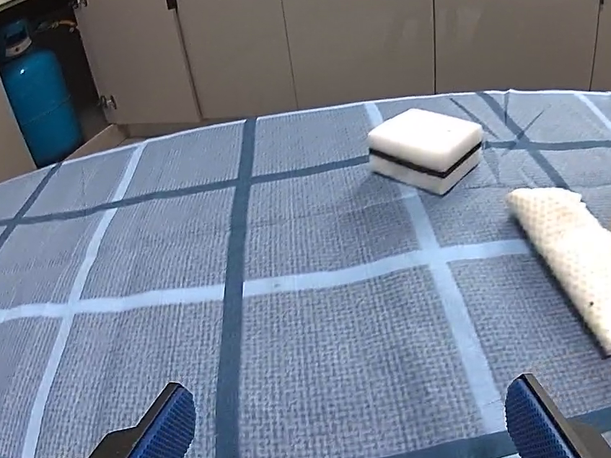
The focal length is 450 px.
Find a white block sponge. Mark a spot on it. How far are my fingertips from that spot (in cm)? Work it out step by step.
Where the fingertips would meet: at (345, 381), depth ≈ 13.1 cm
White block sponge: at (429, 151), depth ≈ 24.9 cm
Forward = object depth − fingertip depth = 24.9 − 13.1 = 11.8 cm
Right of the fingertips ≈ 4.8 cm
Down from the fingertips ≈ -10.0 cm
Total distance = √(forward² + right² + down²) = √(11.8² + 4.8² + (-10.0)²) = 16.2 cm
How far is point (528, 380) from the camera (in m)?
0.10
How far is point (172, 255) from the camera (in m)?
0.25
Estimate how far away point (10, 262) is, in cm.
26.0
